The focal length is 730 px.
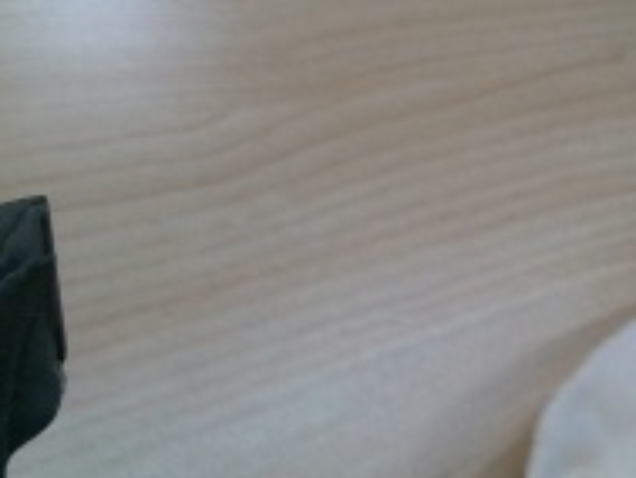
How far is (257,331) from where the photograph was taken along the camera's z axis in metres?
0.159

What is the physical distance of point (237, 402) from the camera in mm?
148

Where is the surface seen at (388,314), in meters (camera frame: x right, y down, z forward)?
(0.017, 0.017, 0.170)

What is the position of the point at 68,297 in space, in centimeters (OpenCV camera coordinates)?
(-5.2, 1.2, 15.3)

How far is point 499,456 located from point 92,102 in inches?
5.12

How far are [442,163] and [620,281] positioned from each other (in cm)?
5.8

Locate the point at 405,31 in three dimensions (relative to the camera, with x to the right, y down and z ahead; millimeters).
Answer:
(29, -69, 240)

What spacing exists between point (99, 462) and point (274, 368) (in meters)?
0.039

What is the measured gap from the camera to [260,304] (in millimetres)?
163

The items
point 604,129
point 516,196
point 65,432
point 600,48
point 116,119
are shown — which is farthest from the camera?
point 600,48

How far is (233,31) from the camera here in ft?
0.715

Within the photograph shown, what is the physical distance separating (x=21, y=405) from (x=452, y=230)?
0.131 metres

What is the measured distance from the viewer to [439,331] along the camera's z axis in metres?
0.171

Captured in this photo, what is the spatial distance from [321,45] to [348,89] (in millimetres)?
20

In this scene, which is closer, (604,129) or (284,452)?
(284,452)

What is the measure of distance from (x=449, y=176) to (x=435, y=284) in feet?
0.126

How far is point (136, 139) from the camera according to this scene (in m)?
0.183

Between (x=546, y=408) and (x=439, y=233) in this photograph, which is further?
(x=439, y=233)

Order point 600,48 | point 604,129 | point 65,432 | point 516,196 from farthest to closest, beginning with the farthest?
point 600,48
point 604,129
point 516,196
point 65,432

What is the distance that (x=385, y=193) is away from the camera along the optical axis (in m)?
0.194

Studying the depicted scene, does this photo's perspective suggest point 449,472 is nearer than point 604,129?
Yes

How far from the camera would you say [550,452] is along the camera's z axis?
0.148m

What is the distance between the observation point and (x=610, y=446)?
0.512 ft
